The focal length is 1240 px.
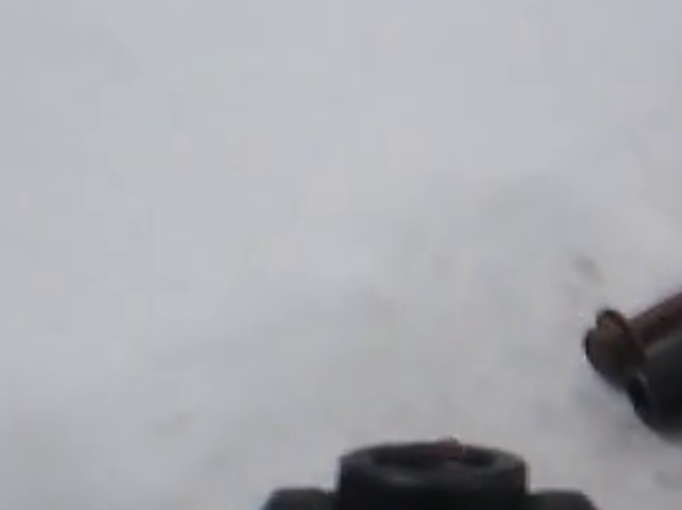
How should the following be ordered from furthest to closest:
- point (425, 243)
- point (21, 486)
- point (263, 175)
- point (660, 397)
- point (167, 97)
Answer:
point (167, 97), point (263, 175), point (425, 243), point (21, 486), point (660, 397)

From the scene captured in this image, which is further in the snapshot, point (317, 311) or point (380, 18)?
point (380, 18)

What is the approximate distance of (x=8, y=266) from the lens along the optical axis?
435 mm

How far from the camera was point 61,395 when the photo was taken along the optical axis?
1.248 ft

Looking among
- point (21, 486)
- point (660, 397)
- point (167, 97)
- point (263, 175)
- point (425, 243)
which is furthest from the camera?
point (167, 97)

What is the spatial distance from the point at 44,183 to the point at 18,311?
72mm

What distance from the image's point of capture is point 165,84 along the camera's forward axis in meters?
0.507

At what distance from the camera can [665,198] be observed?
1.293 feet

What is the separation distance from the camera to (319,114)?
18.51 inches

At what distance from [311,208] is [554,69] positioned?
11.3 cm

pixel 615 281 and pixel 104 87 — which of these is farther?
pixel 104 87

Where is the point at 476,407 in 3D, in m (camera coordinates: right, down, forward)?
(0.038, 0.043, 0.342)

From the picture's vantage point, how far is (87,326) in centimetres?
40.2

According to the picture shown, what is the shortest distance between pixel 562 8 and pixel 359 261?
163mm

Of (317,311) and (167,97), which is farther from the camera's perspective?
(167,97)

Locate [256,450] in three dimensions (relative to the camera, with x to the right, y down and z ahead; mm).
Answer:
(-23, 55, 347)

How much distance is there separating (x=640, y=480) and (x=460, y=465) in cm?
21.6

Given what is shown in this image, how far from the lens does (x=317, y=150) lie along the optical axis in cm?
45.3

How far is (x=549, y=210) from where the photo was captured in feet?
1.312

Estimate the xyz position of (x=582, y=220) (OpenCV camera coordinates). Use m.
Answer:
(0.078, -0.011, 0.394)

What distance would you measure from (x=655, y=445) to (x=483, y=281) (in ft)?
0.276

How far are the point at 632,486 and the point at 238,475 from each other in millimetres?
107

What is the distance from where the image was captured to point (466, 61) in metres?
0.478
